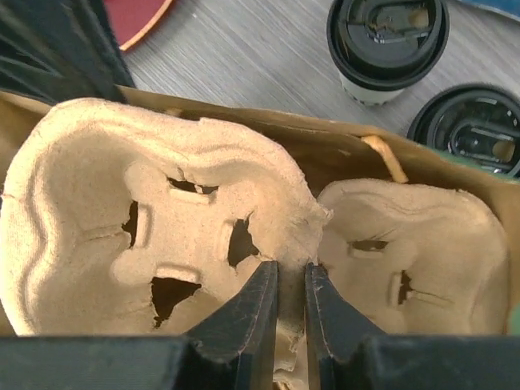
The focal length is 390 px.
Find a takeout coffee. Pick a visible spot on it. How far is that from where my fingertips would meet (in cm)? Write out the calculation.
Where the fingertips would meet: pixel (290, 275), depth ≈ 14.9 cm
Takeout coffee: pixel (386, 33), depth ≈ 27.3 cm
Ahead = object depth − fingertip depth = 27.3 − 14.9 = 12.4 cm
Right of the fingertips ≈ 6.5 cm
Down from the fingertips ≈ -15.5 cm
Total distance = √(ahead² + right² + down²) = √(12.4² + 6.5² + (-15.5)²) = 20.9 cm
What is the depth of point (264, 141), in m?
0.129
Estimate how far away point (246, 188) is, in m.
0.153
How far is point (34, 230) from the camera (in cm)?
12.8
